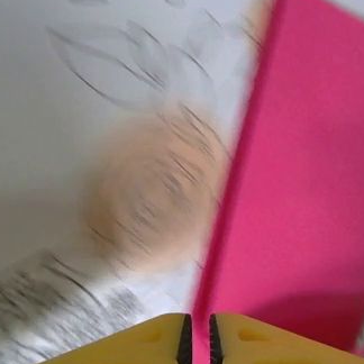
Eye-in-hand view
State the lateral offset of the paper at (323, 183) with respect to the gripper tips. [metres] 0.041 metres to the right.
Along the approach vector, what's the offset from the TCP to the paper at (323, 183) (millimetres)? ~58 millimetres.
